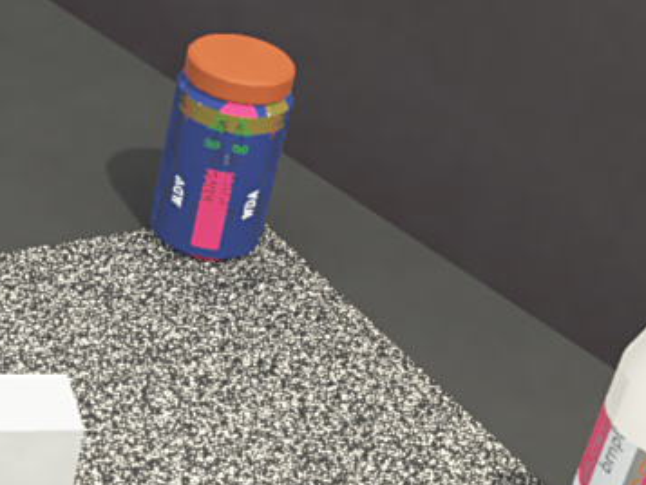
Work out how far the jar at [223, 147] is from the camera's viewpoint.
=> approximately 0.960 meters
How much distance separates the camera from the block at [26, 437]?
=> approximately 0.771 meters
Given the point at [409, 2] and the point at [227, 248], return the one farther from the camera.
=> the point at [409, 2]
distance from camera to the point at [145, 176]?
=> approximately 1.075 meters
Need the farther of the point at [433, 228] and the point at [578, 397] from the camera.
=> the point at [433, 228]
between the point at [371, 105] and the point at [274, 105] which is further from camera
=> the point at [371, 105]
